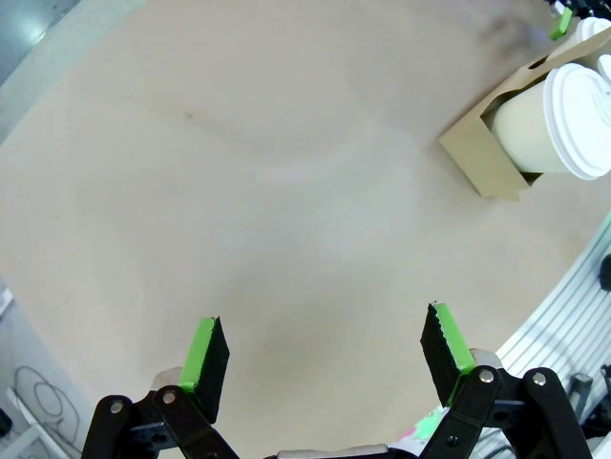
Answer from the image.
The carrier at column 481, row 158 closer than the spot at column 352, row 404? Answer yes or no.

yes

Can you tell me whether the spot at column 569, row 159 or the spot at column 60, row 267 is closer to the camera?

the spot at column 569, row 159

In this picture, how far from the camera is the spot at column 53, row 377 in centimeters?

96.8 cm

Does the gap between the lens and the spot at column 352, row 392 exceed 20 cm? Answer yes or no.

yes

